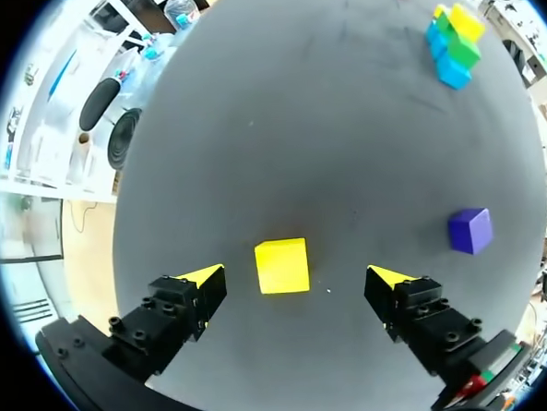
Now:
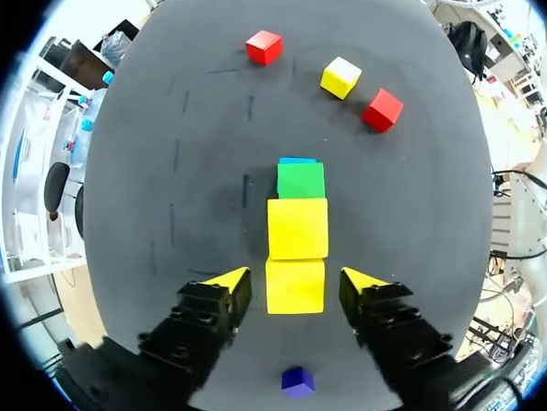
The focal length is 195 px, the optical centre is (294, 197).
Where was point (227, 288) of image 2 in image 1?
on the gripper
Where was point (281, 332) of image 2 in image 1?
[450, 140]
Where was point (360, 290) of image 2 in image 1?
on the gripper
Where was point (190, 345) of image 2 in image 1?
on the gripper
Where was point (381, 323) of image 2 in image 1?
on the gripper
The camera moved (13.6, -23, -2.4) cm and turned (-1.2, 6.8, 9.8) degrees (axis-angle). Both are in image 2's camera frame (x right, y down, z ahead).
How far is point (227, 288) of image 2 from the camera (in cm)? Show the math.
In image 1: it moves with the camera, so can't triangulate
Estimated depth ~ 7.4 cm
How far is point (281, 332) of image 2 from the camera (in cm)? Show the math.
In image 1: (450, 140)
Lens distortion: too large to triangulate
Estimated depth ~ 17.6 cm
